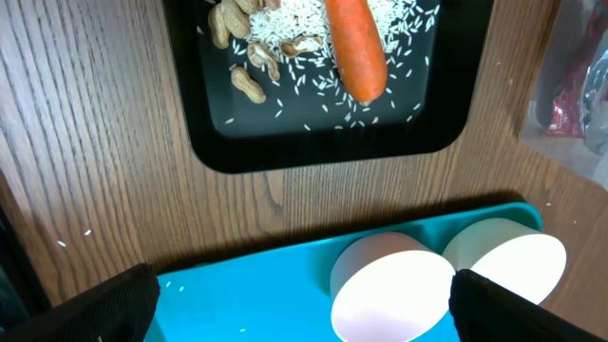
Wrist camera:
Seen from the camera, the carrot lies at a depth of 7 in.
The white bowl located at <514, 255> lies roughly 11 in from the fingertips.
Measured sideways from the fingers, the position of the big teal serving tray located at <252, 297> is 2 in to the left.
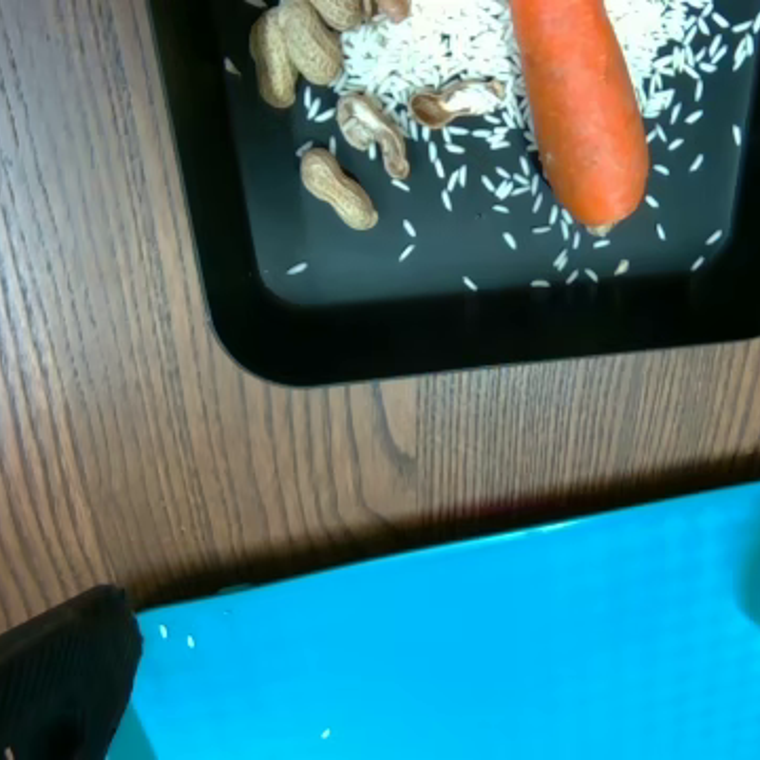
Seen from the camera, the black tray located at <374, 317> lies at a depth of 9 in.
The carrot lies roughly 6 in from the fingertips.
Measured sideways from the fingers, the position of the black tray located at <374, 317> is 1 in to the left.
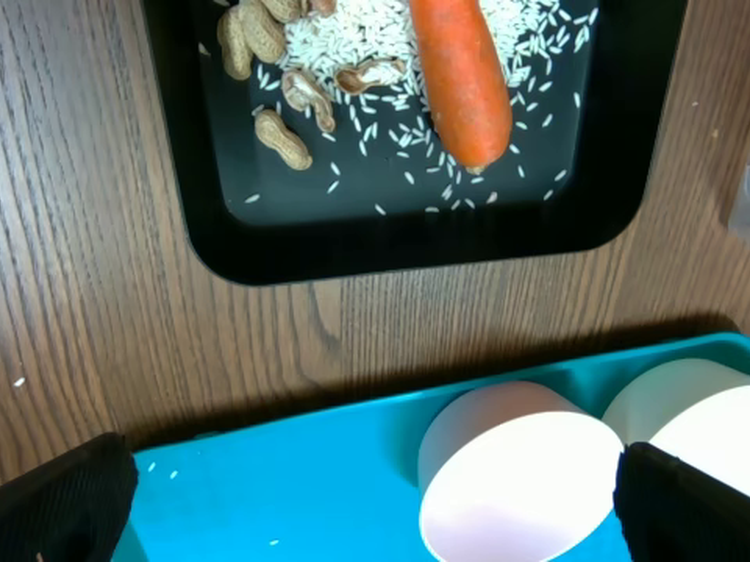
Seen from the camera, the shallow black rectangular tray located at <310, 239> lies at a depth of 9 in.
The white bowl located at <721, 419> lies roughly 11 in from the fingertips.
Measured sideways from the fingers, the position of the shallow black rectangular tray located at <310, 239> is 1 in to the left.
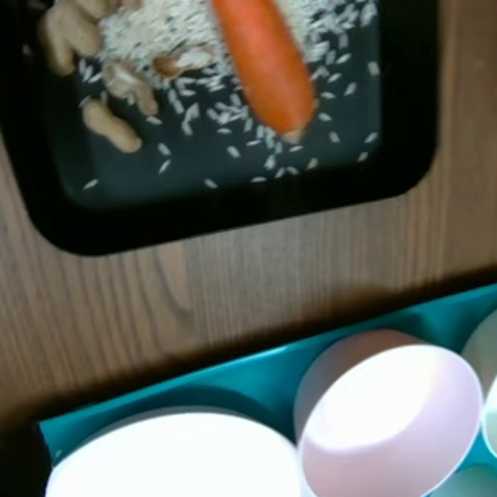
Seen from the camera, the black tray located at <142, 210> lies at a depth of 10 in.
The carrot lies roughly 7 in from the fingertips.
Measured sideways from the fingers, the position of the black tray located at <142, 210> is 3 in to the left.
